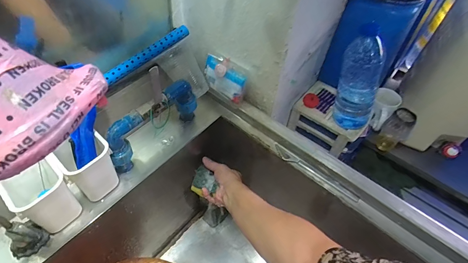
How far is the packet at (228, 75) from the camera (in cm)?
59.8
